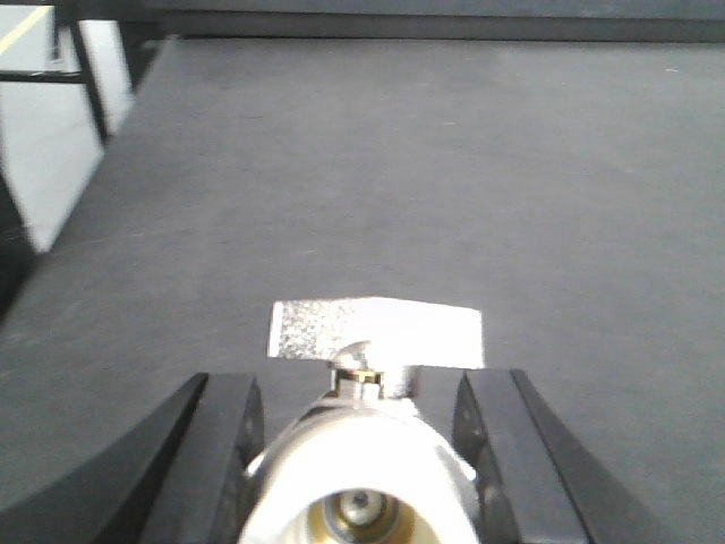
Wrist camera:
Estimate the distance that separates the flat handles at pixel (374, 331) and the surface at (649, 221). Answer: Approximately 54.8 cm
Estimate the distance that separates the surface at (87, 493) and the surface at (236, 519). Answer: Approximately 2.3 cm
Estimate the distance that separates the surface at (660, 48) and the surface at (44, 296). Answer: Approximately 95.8 cm
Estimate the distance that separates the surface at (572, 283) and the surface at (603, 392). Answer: Approximately 11.9 cm
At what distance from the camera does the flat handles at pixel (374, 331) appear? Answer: Approximately 12.2 cm
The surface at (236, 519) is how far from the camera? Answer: Approximately 8.7 cm
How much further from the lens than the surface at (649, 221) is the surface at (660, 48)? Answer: Approximately 34.3 cm
